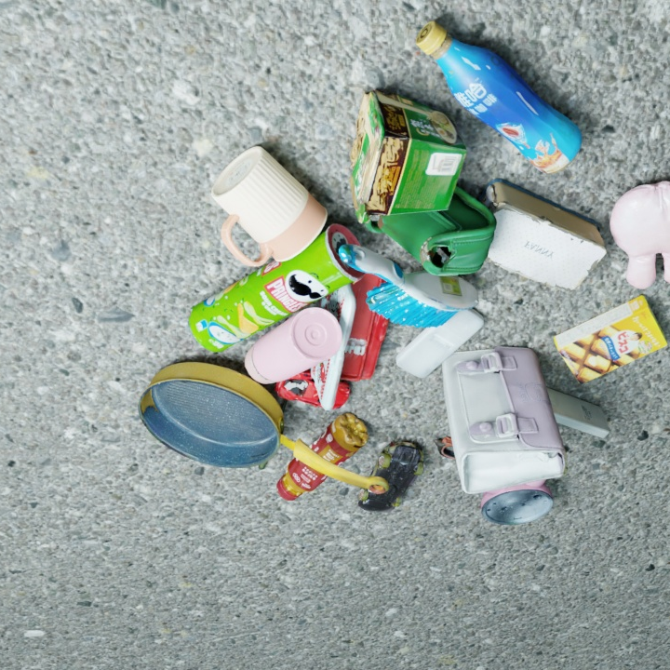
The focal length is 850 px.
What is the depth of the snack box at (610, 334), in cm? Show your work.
Edges: (564, 362), (656, 319)
Actual size ≈ 14.4 cm
Size in the image = √((656 - 564)² + (362 - 319)²) = 102 px
Depth = focal length · actual size / size in the image = 850 · 14.4 / 102 = 120.0 cm
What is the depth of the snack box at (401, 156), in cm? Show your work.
Edges: (376, 90), (376, 221)
Actual size ≈ 14.3 cm
Size in the image = 221 - 90 = 131 px
Depth = focal length · actual size / size in the image = 850 · 14.3 / 131 = 92.8 cm
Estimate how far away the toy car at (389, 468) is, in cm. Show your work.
Edges: (411, 441), (376, 511)
Actual size ≈ 12.4 cm
Size in the image = √((411 - 376)² + (511 - 441)²) = 78 px
Depth = focal length · actual size / size in the image = 850 · 12.4 / 78 = 135.1 cm
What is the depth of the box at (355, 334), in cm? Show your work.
Edges: (367, 274), (329, 410)
Actual size ≈ 18.3 cm
Size in the image = √((367 - 329)² + (410 - 274)²) = 141 px
Depth = focal length · actual size / size in the image = 850 · 18.3 / 141 = 110.3 cm
